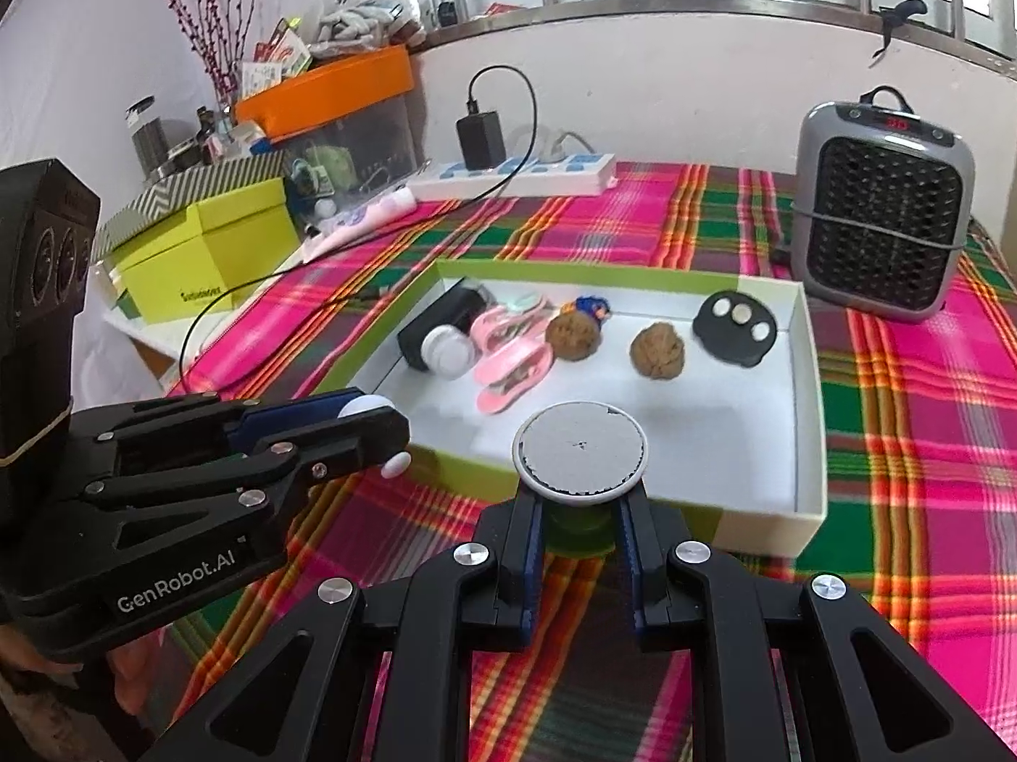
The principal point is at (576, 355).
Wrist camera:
- Hey, could you tell me where the white-topped disc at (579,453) sits relative to the gripper camera? Give me x, y, z in millimetres, with the axes defined as x right, y up, z backward.
= (1, -23, -105)
- What is the 3D position of the white power strip relative to the camera, given as x, y, z in millimetres with axes x right, y up, z backward?
= (9, 183, -428)
- Please state where the grey fan heater is relative to the camera as three numbers (x, y, z) in millimetres, using axes x right, y up, z backward.
= (176, 98, -193)
